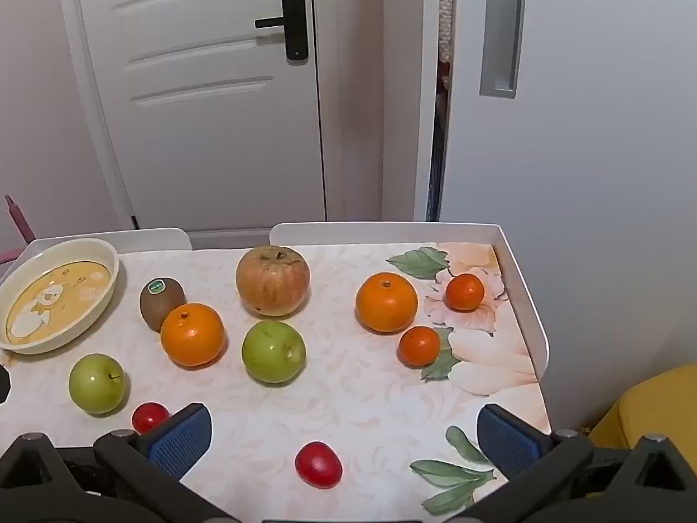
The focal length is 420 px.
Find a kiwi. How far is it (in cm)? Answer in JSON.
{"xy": [163, 294], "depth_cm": 39.6}
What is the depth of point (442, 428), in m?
0.319
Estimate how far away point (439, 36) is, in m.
0.383
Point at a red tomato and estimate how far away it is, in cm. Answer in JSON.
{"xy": [318, 466], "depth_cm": 28.0}
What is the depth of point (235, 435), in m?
0.322
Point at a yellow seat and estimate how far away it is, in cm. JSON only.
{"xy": [687, 403], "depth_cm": 64.3}
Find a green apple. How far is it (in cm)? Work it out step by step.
Pixel: (274, 355)
Edges: (241, 348), (305, 355)
Size in the image = √((305 - 241)² + (355 - 348)²) = 64 px
Actual size ≈ 5.4 cm
Distance = focal length × actual size / size in the image = 420 × 5.4 / 64 = 35.4 cm
